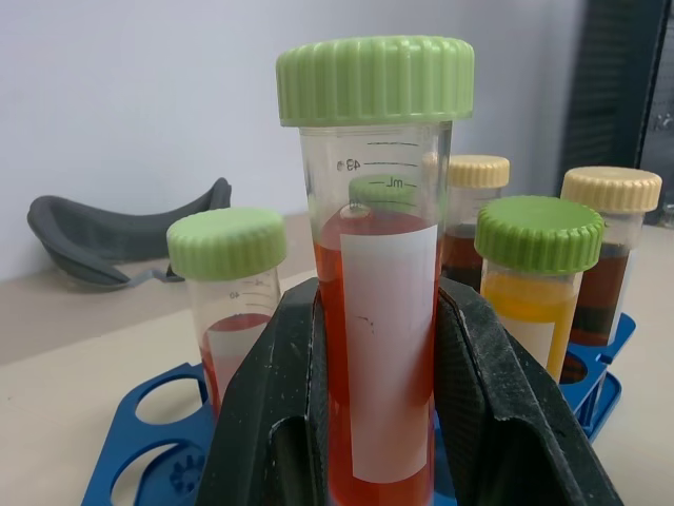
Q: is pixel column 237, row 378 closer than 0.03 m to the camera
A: no
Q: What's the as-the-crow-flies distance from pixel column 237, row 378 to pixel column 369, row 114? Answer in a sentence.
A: The straight-line distance between pixel column 237, row 378 and pixel column 369, row 114 is 0.046 m.
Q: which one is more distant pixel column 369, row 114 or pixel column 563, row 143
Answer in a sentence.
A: Measured from the camera, the farther of pixel column 369, row 114 and pixel column 563, row 143 is pixel column 563, row 143.
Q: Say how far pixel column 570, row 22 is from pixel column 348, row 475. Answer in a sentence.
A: Measured point to point, pixel column 570, row 22 and pixel column 348, row 475 are 1.049 m apart.
